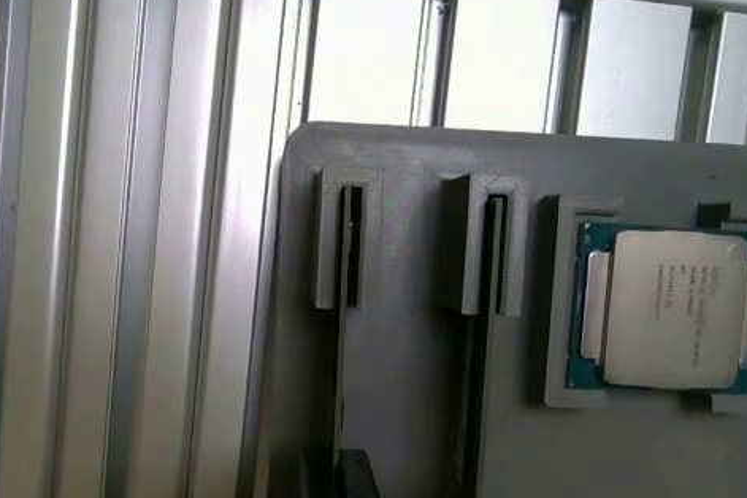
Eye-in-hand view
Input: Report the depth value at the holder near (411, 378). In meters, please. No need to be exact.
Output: 0.18 m
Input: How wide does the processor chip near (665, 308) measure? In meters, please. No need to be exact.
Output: 0.04 m
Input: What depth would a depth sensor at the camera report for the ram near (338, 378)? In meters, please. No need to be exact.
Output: 0.16 m
